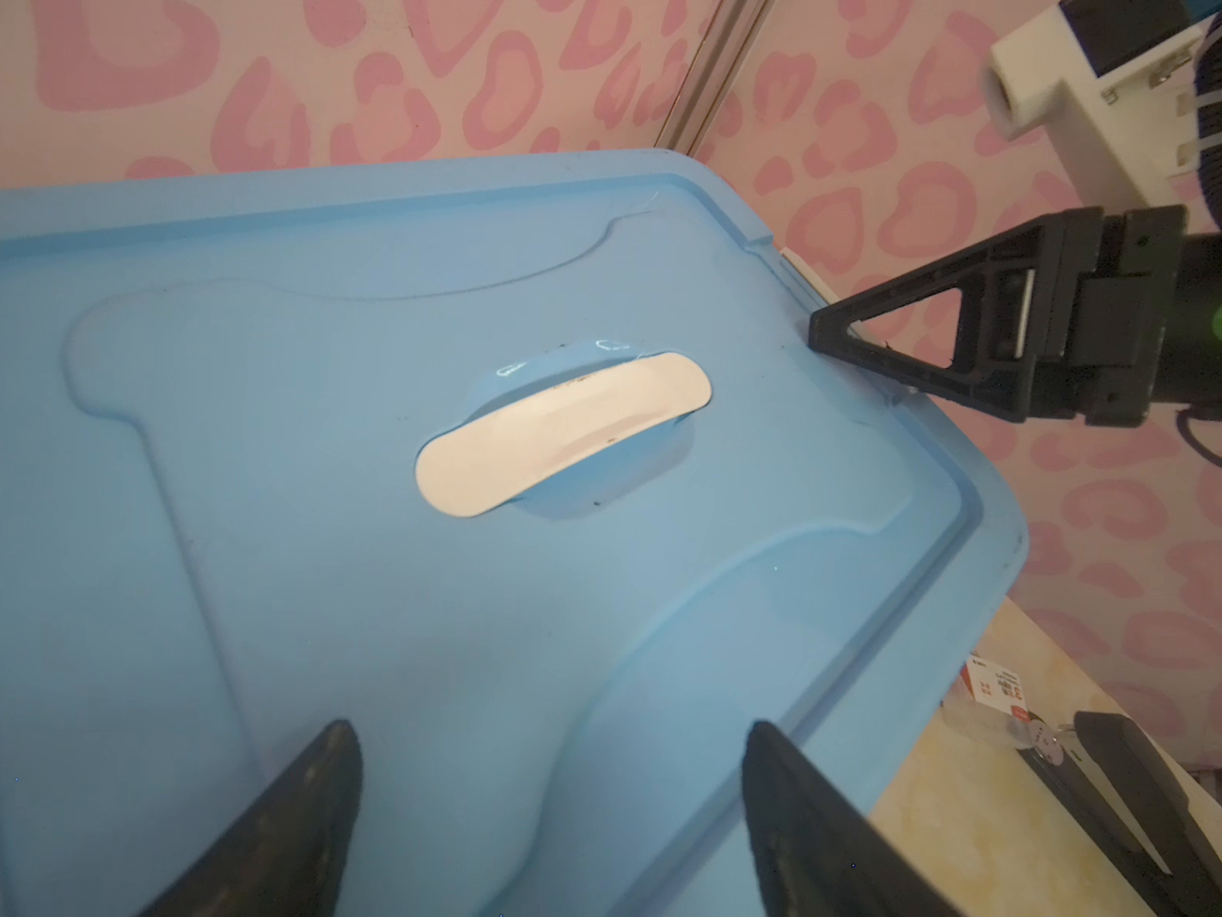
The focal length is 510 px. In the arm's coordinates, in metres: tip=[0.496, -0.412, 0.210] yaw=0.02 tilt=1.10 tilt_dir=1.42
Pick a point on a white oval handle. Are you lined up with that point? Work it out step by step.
White oval handle: at (506, 450)
Spot straight below the gripper: (518, 763)
Gap right in the picture ≈ -0.006 m
Gap up in the picture ≈ 0.072 m
Picture right, in the arm's axes = (cos(yaw), sin(yaw)) = (cos(0.02), sin(0.02)) = (1.000, 0.020)
Picture up, in the arm's axes = (-sin(yaw), cos(yaw)) = (-0.020, 1.000)
Move = gap right × picture right + gap up × picture up = -0.006 × (1.000, 0.020) + 0.072 × (-0.020, 1.000) = (-0.007, 0.072) m
New position = tip + move = (0.496, -0.412) + (-0.007, 0.072) = (0.489, -0.340) m
Length of the move = √((-0.007)² + 0.072²) = 0.072 m
Lined up (within 0.02 m)? 0.072 ≥ 0.02, so no
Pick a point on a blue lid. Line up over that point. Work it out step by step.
Blue lid: at (150, 568)
Spot straight below the gripper: (518, 763)
Gap right in the picture ≈ -0.077 m
Gap up in the picture ≈ 0.031 m
Picture right, in the arm's axes = (cos(yaw), sin(yaw)) = (cos(0.02), sin(0.02)) = (1.000, 0.020)
Picture up, in the arm's axes = (-sin(yaw), cos(yaw)) = (-0.020, 1.000)
Move = gap right × picture right + gap up × picture up = -0.077 × (1.000, 0.020) + 0.031 × (-0.020, 1.000) = (-0.078, 0.029) m
New position = tip + move = (0.496, -0.412) + (-0.078, 0.029) = (0.418, -0.383) m
Length of the move = √((-0.078)² + 0.029²) = 0.083 m
Lined up to begin with (within 0.02 m)? 0.083 ≥ 0.02, so no
